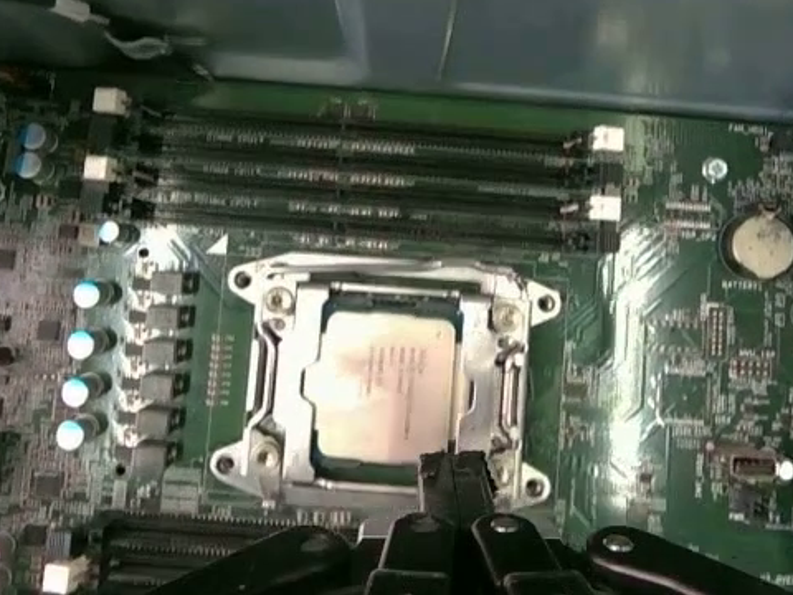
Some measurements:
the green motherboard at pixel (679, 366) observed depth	20.4 centimetres
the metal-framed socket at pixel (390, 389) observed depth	19.3 centimetres
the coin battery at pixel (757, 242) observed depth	20.2 centimetres
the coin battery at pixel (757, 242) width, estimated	2.3 centimetres
